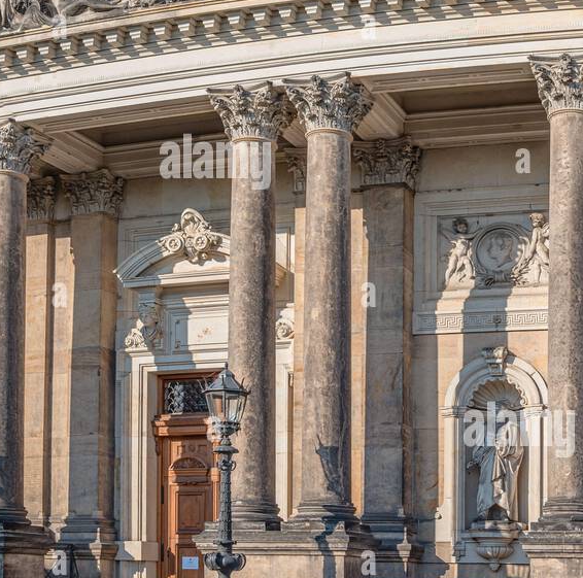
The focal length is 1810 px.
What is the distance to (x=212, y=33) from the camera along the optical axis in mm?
32487

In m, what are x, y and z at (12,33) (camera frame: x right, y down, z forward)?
(-5.28, -4.84, 33.97)

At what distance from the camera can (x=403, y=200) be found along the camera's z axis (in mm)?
34580

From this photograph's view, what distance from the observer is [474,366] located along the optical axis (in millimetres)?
34112

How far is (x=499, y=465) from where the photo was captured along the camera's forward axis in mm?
33643

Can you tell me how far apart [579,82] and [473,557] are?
9.17 metres

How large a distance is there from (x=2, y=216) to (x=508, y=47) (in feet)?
33.4

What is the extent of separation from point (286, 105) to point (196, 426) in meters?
7.69

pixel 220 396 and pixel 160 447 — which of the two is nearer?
pixel 220 396

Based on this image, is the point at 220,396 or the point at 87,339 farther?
the point at 87,339

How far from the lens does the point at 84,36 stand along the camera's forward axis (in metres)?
33.3

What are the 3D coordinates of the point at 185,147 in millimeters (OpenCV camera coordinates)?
(-2142, -2865, 36603)

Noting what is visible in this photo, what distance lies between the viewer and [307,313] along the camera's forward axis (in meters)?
31.4

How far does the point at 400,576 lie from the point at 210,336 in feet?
22.0

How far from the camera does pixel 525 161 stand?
1353 inches

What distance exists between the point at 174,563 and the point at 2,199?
8.19m

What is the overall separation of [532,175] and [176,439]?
903 centimetres

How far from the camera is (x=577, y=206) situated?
97.8ft

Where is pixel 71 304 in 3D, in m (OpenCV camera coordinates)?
(-4.59, 0.32, 37.67)

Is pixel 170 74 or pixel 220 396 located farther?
pixel 170 74

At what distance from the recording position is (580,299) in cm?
2951
